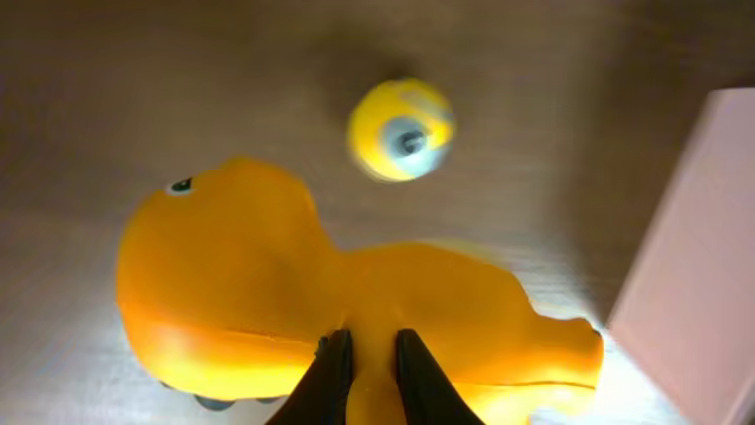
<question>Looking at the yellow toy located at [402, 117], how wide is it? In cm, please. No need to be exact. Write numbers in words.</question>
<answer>Six centimetres</answer>
